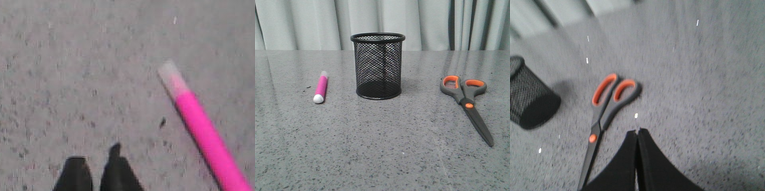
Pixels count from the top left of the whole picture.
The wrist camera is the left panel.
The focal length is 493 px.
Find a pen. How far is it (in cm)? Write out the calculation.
Location: (209, 140)
Edges: (196, 143), (217, 132)
Size in pixels = sqrt((217 - 196)^2 + (143 - 132)^2) = 24 px
Real size: about 1.7 cm
Distance from the camera = focal length * real size / size in pixels = 493 * 1.7 / 24 = 34.9 cm
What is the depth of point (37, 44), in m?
0.38
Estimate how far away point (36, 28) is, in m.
0.39
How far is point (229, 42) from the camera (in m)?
0.48
